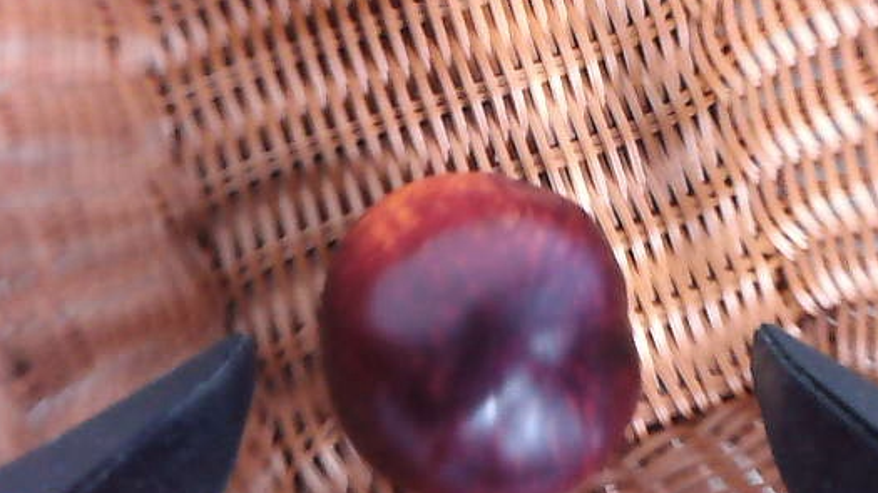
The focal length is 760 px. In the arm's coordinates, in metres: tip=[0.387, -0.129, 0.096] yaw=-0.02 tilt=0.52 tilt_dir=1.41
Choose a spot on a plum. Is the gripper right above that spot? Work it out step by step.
Plum: at (480, 340)
Going straight down, the gripper lands at: (511, 349)
Gap right in the image ≈ -0.005 m
Gap up in the image ≈ 0.002 m
Image right, in the arm's axes = (cos(yaw), sin(yaw)) = (cos(-0.02), sin(-0.02)) = (1.000, -0.020)
Image up, in the arm's axes = (-sin(yaw), cos(yaw)) = (0.020, 1.000)
Move = gap right × image right + gap up × image up = -0.005 × (1.000, -0.020) + 0.002 × (0.020, 1.000) = (-0.005, 0.002) m
Target = tip + move = (0.387, -0.129) + (-0.005, 0.002) = (0.382, -0.127) m
Distance to move = √((-0.005)² + 0.002²) = 0.005 m
Lined up (within 0.02 m)? 0.005 < 0.02, so yes
